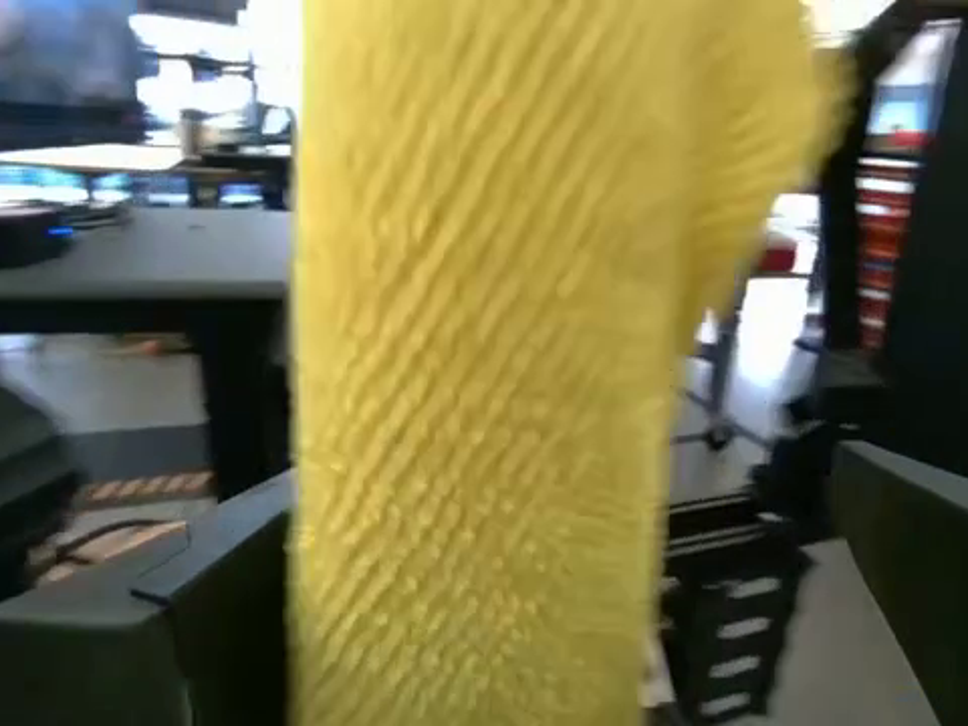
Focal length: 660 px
Question: what is distance of the hanging yellow cloth at (x=491, y=364) to the camera
(Unit: mm) Roughly is fine.
Answer: 62

Question: right shift needed to reach the hanging yellow cloth at (x=491, y=364)?
Answer: No.

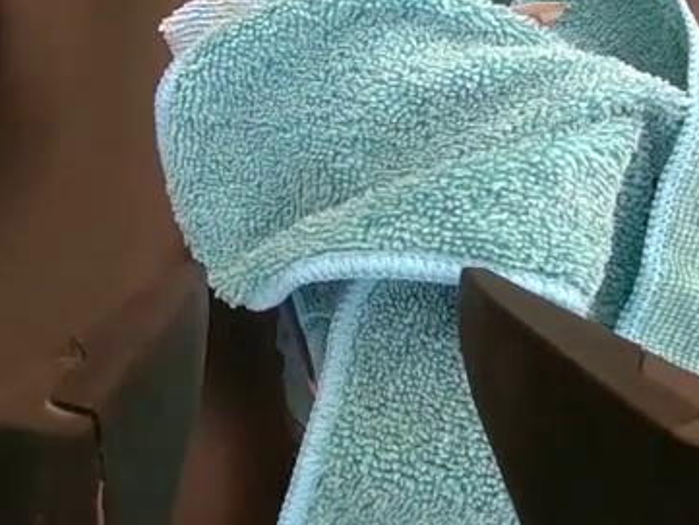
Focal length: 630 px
Question: what is distance of the hanging turquoise towel at (x=432, y=119) to the camera
(Unit: mm) Roughly is fine.
Answer: 161

Question: right shift needed to reach the hanging turquoise towel at (x=432, y=119)?
Answer: Yes.

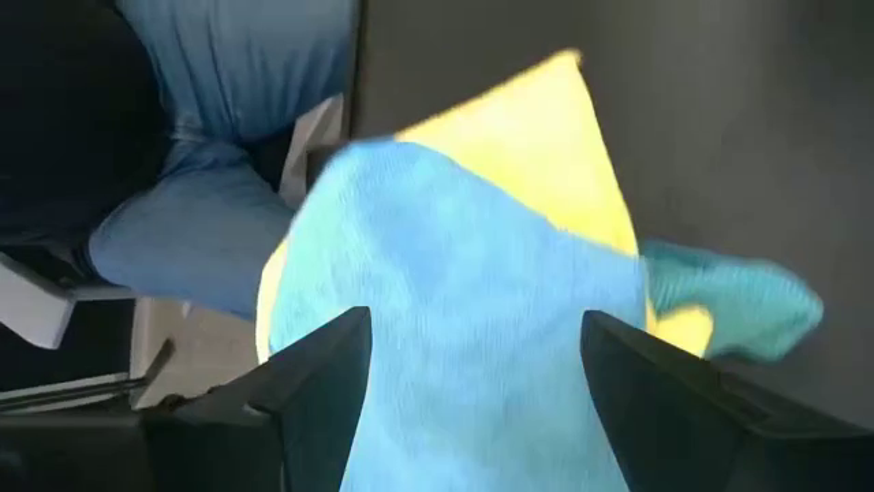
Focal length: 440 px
Question: what is distance of the turquoise towel at (x=451, y=274) to the camera
(Unit: mm) Roughly is fine.
Answer: 168

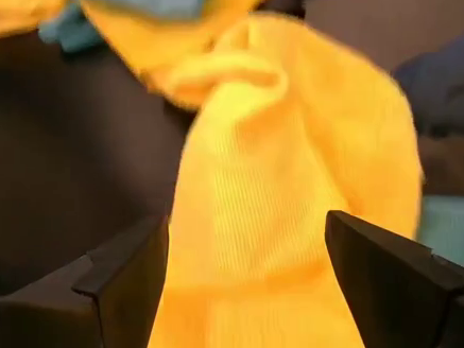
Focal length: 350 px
Question: what is distance of the yellow towel at (x=284, y=190) to the camera
(Unit: mm) Roughly is fine.
Answer: 179

